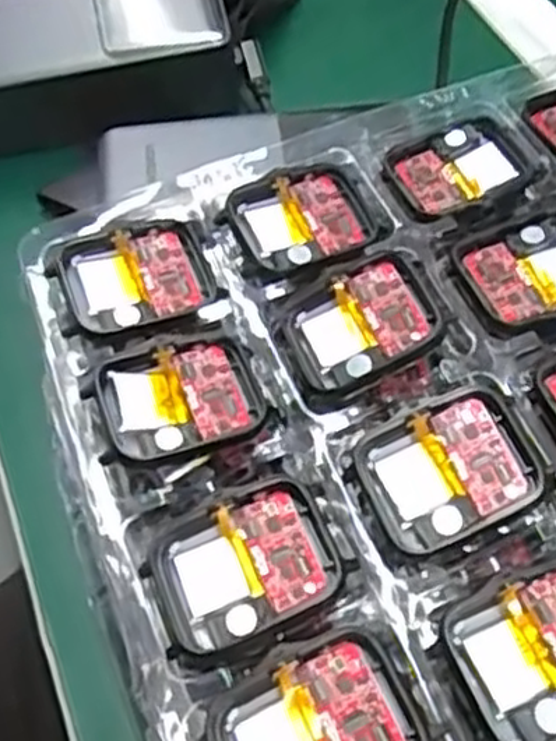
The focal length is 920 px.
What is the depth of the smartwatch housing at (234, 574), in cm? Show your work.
Edges: (165, 625), (327, 531)
Actual size ≈ 4.7 cm
Size in pixels = √((327 - 165)² + (625 - 531)²) = 187 px
Depth = focal length · actual size / size in pixels = 920 · 4.7 / 187 = 23.1 cm
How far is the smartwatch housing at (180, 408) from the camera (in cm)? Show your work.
Edges: (102, 420), (252, 378)
Actual size ≈ 4.4 cm
Size in pixels = √((252 - 102)² + (420 - 378)²) = 156 px
Depth = focal length · actual size / size in pixels = 920 · 4.4 / 156 = 25.9 cm
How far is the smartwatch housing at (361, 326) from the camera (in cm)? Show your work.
Edges: (294, 363), (426, 293)
Actual size ≈ 4.4 cm
Size in pixels = √((426 - 294)² + (363 - 293)²) = 149 px
Depth = focal length · actual size / size in pixels = 920 · 4.4 / 149 = 27.2 cm
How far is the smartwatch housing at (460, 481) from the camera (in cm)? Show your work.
Edges: (373, 510), (524, 434)
Actual size ≈ 4.4 cm
Size in pixels = √((524 - 373)² + (510 - 434)²) = 169 px
Depth = focal length · actual size / size in pixels = 920 · 4.4 / 169 = 24.0 cm
